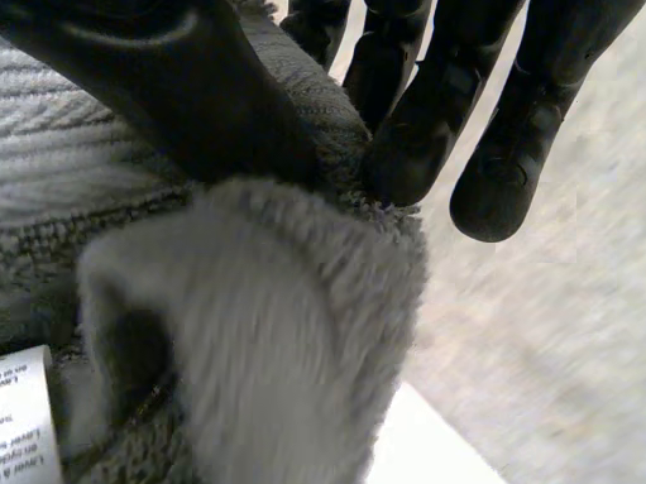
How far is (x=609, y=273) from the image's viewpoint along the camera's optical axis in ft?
1.913

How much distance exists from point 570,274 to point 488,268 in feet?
0.327

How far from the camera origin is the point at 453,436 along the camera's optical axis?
684 millimetres

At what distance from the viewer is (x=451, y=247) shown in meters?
0.683

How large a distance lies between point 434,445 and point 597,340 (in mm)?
244

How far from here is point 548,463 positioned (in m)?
0.629

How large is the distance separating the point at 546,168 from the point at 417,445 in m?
0.387

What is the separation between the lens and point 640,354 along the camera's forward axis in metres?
0.570

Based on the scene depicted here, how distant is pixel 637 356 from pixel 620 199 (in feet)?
0.608

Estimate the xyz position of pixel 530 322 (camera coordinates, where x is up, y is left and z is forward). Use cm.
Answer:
(-10.4, -26.6, 63.3)

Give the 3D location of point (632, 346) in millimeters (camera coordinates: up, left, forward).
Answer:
(-123, -362, 574)

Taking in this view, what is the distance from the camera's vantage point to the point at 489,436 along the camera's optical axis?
2.188ft

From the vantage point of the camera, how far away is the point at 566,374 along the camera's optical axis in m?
0.613

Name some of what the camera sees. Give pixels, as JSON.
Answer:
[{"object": "towel", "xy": [285, 320]}]

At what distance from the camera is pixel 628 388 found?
1.894 feet
